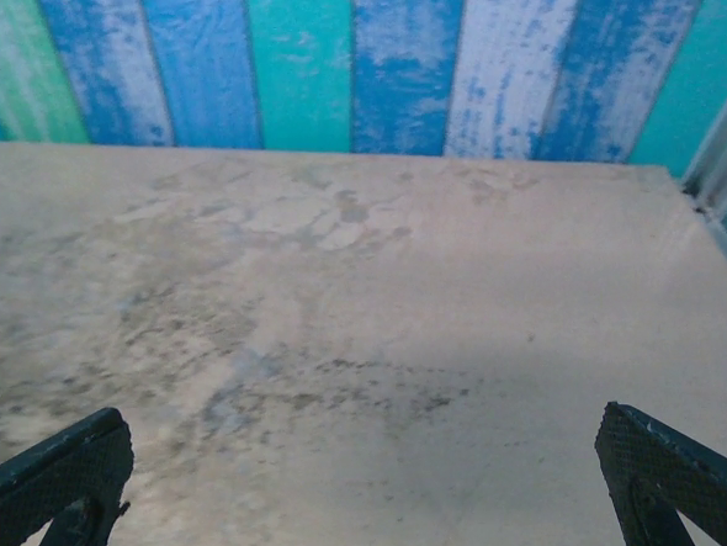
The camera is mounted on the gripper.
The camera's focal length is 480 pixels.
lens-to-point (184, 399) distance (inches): 12
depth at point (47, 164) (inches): 19
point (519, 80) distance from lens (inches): 18
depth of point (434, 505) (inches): 10
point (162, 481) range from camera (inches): 10
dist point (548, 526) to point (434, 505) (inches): 2
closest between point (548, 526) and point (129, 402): point (548, 526)
